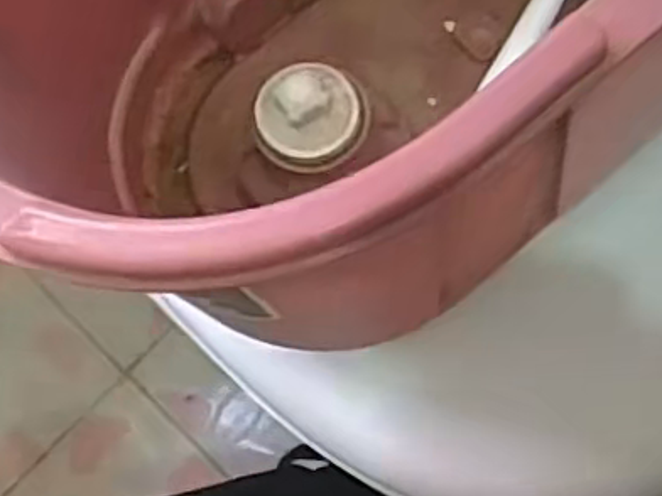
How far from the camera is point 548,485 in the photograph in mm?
526

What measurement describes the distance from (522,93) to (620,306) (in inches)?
11.76

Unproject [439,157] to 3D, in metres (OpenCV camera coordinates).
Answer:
(0.028, -0.023, 0.249)

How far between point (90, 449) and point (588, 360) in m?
0.600

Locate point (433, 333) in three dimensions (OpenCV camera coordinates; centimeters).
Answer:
(6.0, 5.0, 56.6)

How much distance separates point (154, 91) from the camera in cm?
51.5

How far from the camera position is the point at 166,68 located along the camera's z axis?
514 mm

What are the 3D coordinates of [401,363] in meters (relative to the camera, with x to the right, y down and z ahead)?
(0.041, 0.068, 0.566)

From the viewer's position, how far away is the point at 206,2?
51.8 cm

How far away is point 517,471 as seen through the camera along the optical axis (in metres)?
0.536

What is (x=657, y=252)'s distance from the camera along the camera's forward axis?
20.12 inches

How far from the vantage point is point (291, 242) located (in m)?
0.257

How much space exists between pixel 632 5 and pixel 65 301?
80.1 cm

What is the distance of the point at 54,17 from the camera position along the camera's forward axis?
436mm

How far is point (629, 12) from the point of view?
0.260 meters
